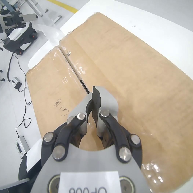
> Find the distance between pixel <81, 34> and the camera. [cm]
Estimated at 17.2cm.
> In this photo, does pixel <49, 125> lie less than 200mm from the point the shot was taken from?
Yes.
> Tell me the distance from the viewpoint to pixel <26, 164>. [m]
That's 0.649m.
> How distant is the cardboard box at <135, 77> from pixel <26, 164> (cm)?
99.4cm
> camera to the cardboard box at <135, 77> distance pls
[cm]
About 12.3cm from the camera.
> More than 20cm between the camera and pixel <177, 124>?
No.
